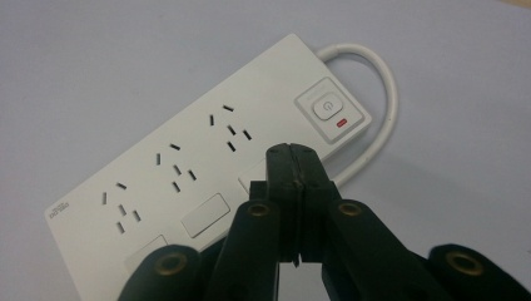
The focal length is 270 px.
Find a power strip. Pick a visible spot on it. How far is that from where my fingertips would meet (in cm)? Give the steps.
Where the fingertips would meet: pixel (286, 165), depth ≈ 11.2 cm
Power strip: pixel (160, 198), depth ≈ 17.5 cm
Forward = object depth - fingertip depth = 17.5 - 11.2 = 6.3 cm
Right of the fingertips ≈ -7.6 cm
Down from the fingertips ≈ 2.5 cm
Distance = sqrt(forward^2 + right^2 + down^2) = sqrt(6.3^2 + (-7.6)^2 + 2.5^2) = 10.2 cm
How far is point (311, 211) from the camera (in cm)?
7.7
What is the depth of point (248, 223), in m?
0.067
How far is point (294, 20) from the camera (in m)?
0.219
